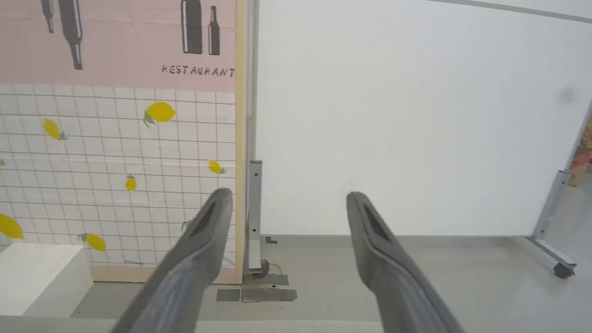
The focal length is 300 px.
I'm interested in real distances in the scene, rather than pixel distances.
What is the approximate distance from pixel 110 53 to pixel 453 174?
3.512ft

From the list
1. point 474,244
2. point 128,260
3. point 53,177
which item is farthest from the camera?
point 474,244

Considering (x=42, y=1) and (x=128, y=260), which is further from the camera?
(x=128, y=260)

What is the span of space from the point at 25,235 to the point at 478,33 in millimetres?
1426

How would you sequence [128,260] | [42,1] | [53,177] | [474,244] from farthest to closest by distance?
[474,244] > [128,260] > [53,177] > [42,1]

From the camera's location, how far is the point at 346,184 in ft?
3.332

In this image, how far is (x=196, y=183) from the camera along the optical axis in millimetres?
793

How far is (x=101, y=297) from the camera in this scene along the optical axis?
836 millimetres

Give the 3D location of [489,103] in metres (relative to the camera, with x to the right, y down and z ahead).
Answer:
(0.599, -0.195, 0.951)

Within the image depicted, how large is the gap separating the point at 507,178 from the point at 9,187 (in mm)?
1538

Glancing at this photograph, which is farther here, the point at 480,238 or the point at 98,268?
the point at 480,238

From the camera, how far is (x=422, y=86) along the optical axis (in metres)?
0.913

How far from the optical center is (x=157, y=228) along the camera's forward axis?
832mm

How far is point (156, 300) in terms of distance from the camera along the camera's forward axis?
0.063 m

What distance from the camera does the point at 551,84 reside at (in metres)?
0.944

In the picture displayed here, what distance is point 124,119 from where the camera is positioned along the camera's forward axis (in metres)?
0.715

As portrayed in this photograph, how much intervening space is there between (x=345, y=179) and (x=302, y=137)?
0.682 feet

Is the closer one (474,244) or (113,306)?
(113,306)

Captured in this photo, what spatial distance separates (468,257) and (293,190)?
69.4 cm

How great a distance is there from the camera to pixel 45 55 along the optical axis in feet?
2.113

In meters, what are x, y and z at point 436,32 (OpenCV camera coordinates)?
(0.395, -0.376, 0.857)

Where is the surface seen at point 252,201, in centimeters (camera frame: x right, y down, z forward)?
(-13.9, 11.4, 97.1)

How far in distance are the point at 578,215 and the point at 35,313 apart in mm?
2095
